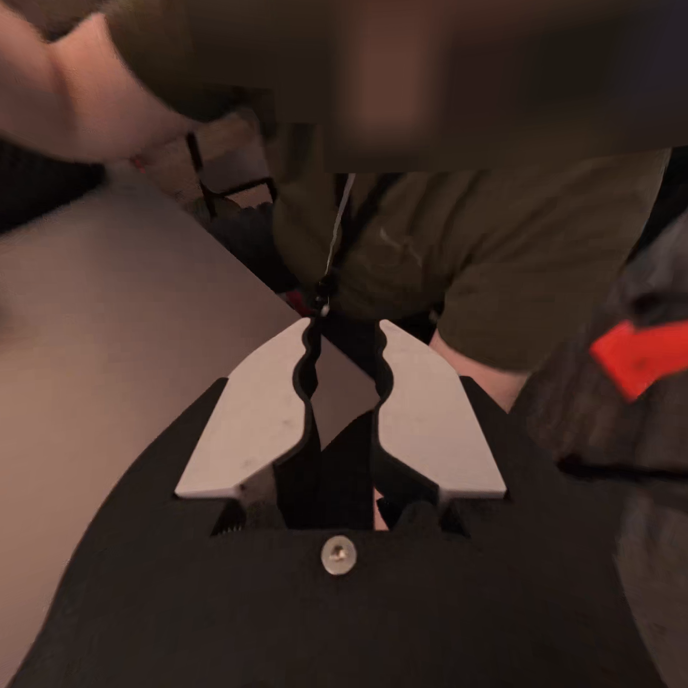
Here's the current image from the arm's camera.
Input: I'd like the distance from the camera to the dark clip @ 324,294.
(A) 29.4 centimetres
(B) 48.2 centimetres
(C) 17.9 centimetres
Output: (B) 48.2 centimetres
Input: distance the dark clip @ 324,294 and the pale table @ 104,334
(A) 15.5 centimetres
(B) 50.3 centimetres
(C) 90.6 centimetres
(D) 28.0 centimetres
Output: (D) 28.0 centimetres
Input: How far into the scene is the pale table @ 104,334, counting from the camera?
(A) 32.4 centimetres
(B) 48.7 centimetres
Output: (A) 32.4 centimetres
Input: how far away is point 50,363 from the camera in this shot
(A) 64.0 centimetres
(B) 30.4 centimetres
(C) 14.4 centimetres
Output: (B) 30.4 centimetres
